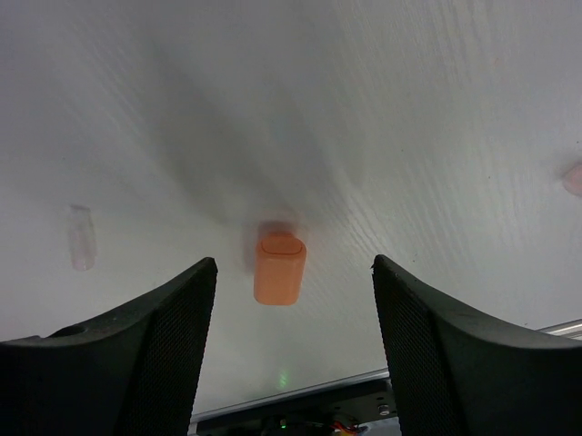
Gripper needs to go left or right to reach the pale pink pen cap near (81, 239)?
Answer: Left.
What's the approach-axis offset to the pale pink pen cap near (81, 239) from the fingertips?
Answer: 21 millimetres.
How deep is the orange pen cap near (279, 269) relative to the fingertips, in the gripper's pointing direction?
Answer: 5 millimetres.
